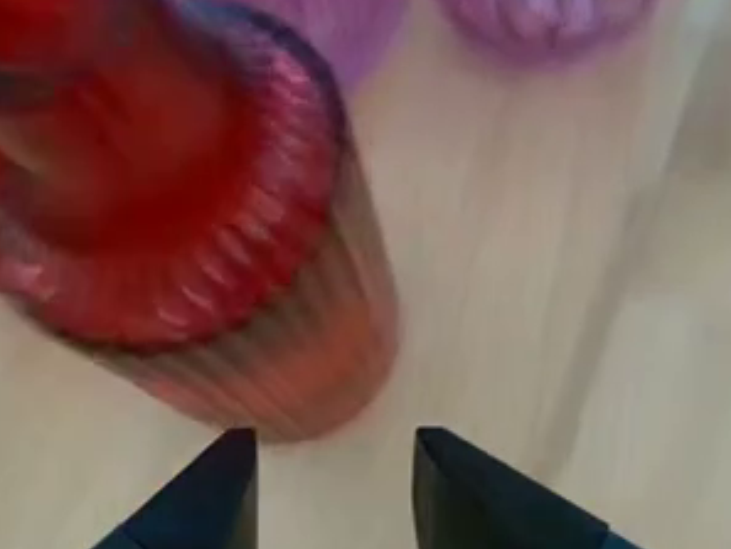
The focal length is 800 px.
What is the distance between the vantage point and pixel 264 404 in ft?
0.505

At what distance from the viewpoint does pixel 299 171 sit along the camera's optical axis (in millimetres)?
121

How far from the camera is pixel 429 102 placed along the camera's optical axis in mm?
214

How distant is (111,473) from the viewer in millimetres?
188

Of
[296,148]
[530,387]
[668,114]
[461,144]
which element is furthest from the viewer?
[668,114]

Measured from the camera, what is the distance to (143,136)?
11.1 centimetres

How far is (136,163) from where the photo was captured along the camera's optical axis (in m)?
0.114

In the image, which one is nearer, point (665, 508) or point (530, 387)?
point (530, 387)

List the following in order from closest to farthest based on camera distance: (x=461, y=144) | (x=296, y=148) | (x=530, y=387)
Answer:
(x=296, y=148) < (x=530, y=387) < (x=461, y=144)

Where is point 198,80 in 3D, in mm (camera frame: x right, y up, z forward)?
(-25, 28, 115)

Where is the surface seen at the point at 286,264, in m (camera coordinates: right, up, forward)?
(-0.012, 0.001, 0.120)

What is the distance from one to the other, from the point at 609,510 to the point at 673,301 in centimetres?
8.7

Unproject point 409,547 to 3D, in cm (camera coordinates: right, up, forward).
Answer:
(0.9, -6.0, 17.5)

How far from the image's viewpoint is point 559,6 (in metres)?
0.180

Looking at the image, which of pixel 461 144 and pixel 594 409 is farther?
pixel 594 409

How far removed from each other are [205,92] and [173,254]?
25 mm

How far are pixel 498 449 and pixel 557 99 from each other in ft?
0.292

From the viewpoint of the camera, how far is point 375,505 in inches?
7.05

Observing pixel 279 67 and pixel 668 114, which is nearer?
pixel 279 67

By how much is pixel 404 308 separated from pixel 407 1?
85 mm

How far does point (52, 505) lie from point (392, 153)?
0.124m

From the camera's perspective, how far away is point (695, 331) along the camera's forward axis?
1.083ft

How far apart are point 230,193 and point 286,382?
4.3 centimetres
